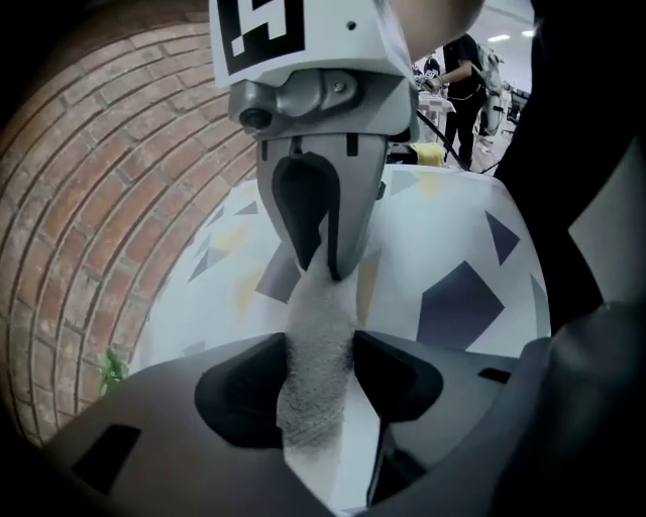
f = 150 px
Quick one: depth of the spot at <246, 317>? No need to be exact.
The spot at <246, 317> sits about 16 centimetres away.
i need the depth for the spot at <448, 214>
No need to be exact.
The camera is 15 centimetres from the spot at <448, 214>.
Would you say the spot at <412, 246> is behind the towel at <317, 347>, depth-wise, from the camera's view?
Yes
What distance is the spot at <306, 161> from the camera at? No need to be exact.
Roughly 8 centimetres.
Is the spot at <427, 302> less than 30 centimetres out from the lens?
Yes
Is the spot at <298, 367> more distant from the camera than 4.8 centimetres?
Yes
